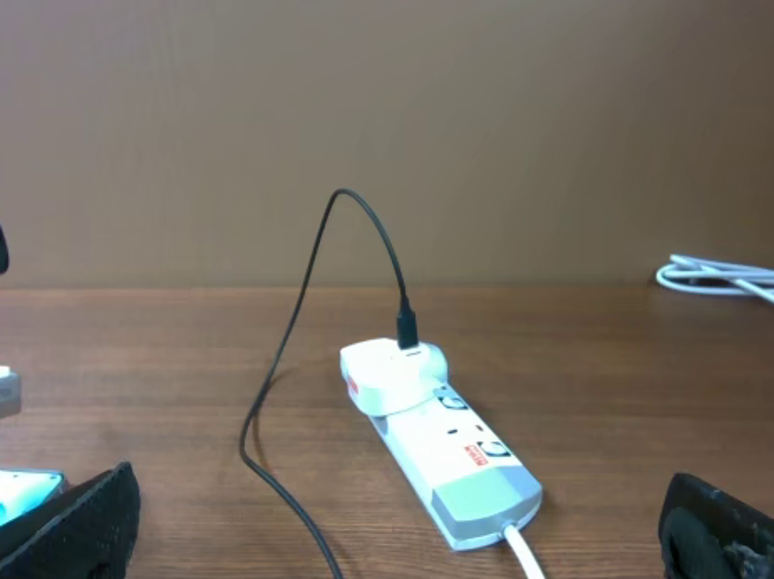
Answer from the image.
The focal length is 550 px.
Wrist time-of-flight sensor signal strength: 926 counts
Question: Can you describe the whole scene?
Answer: A white and grey power strip lies on a brown wooden surface in front of a plain beige-brown wall, with a white adapter and a black cable plugged into it. A bundle of white cable rests at the right, and a few partly visible objects sit at the left edge. Dark gripper fingers show in the two lower corners.

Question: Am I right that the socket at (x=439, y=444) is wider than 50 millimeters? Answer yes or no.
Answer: yes

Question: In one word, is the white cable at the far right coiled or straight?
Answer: Coiled

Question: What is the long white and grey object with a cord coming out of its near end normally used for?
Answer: It is used to supply mains electricity to plugged-in devices.

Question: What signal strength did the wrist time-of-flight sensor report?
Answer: 926 counts

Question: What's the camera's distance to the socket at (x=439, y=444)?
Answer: Roughly 352 millimeters from the viewpoint.

